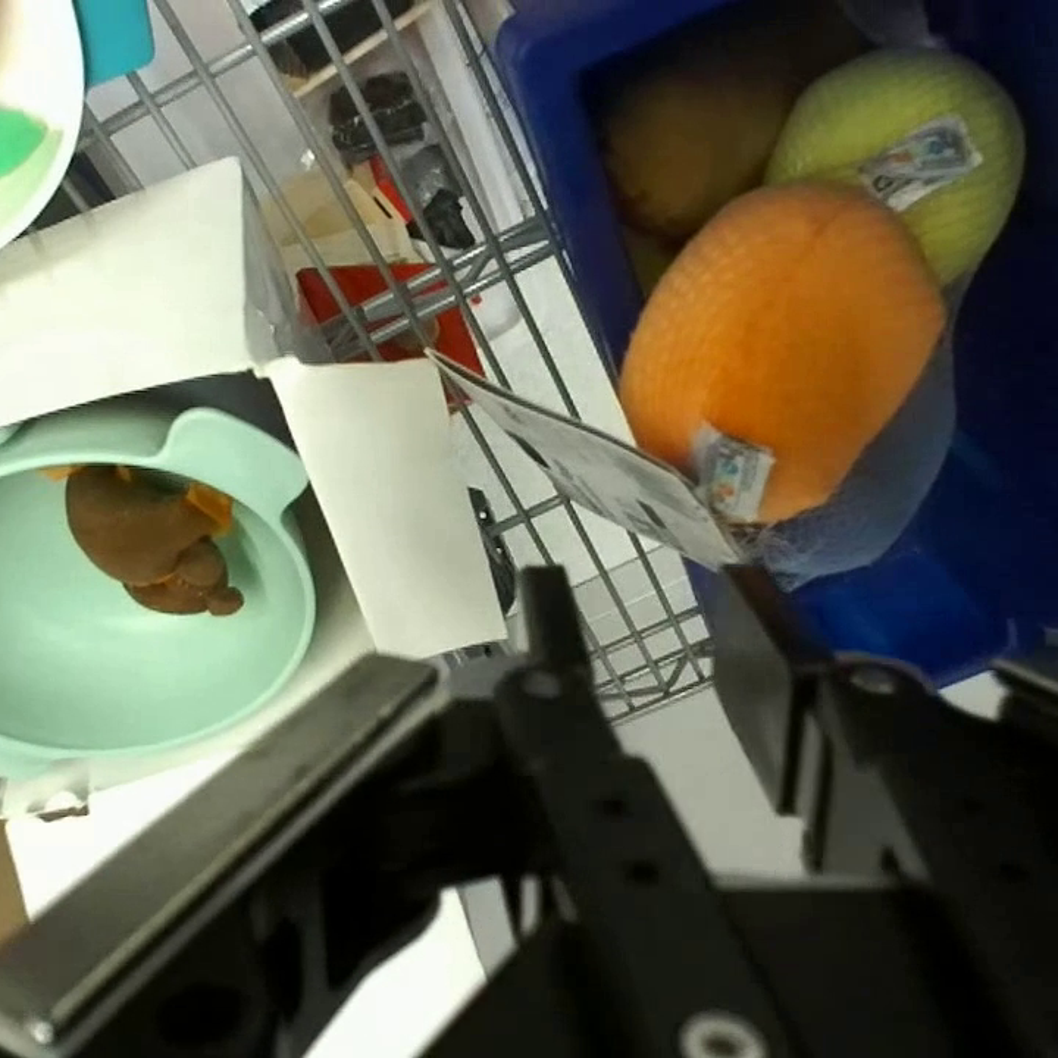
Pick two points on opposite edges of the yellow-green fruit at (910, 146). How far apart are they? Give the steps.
Actual size ≈ 5.7 cm
Endpoints: (809, 87), (1013, 207)
Size in pixels = √((1013 - 809)² + (207 - 87)²) = 237 px
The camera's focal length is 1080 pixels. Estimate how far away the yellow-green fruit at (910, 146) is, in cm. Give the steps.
Depth = focal length · actual size / size in pixels = 1080 · 5.7 / 237 = 26.0 cm
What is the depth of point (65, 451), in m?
0.264
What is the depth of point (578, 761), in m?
0.103
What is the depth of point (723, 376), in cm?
22.3
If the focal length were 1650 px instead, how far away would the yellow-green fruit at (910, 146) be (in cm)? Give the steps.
Depth = focal length · actual size / size in pixels = 1650 · 5.7 / 237 = 39.7 cm
